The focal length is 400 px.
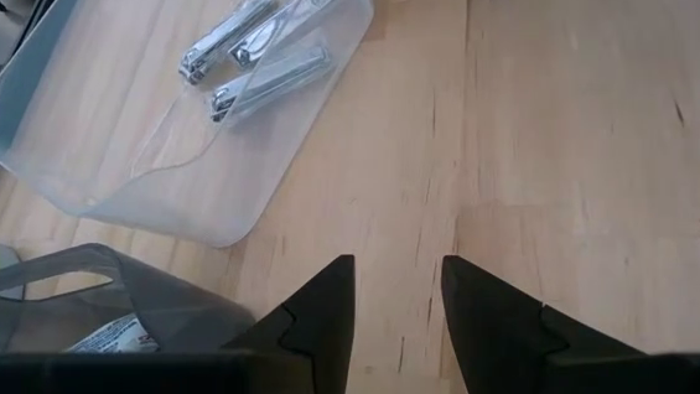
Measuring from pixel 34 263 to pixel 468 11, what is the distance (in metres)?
0.23

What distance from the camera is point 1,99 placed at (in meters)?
0.36

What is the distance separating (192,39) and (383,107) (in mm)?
180

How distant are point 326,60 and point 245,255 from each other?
11.4cm

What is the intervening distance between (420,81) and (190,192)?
148 millimetres

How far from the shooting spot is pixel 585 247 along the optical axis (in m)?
0.15

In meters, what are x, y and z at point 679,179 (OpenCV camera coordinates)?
(0.125, -0.007, 0.146)

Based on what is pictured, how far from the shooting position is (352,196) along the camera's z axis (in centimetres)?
19.9

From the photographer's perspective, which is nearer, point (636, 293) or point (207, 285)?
point (636, 293)

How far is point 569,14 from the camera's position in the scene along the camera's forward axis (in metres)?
0.19

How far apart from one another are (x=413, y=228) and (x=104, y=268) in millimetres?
122

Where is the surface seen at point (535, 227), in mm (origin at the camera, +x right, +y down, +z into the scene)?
(76, 12, 160)

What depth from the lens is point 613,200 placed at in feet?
0.50

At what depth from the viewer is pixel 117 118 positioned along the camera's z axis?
30.6cm

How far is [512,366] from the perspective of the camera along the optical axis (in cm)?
6.5

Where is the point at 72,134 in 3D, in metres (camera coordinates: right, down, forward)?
(-0.218, -0.049, 0.321)

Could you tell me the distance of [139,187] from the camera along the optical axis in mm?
261

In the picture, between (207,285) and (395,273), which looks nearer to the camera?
(395,273)

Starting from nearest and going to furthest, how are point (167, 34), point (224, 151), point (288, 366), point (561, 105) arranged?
point (288, 366) < point (561, 105) < point (224, 151) < point (167, 34)

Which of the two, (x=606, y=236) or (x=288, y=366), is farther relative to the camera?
(x=606, y=236)

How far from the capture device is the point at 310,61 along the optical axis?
0.739 feet

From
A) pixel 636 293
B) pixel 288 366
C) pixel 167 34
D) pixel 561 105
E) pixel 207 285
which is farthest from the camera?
pixel 167 34

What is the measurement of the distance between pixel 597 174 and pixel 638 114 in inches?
1.22
